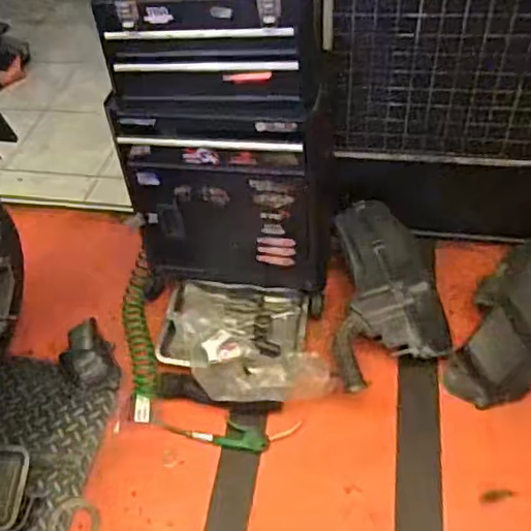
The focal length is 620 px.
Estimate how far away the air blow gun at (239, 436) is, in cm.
148.2
